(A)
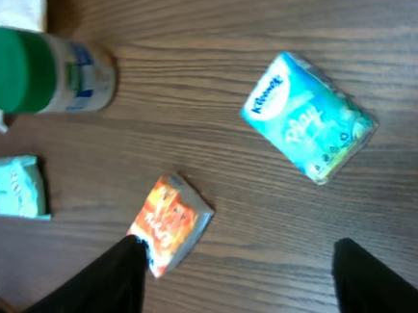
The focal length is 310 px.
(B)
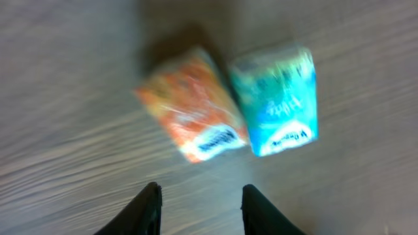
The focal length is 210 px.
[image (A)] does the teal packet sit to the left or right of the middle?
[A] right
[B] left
A
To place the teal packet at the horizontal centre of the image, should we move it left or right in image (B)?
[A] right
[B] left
B
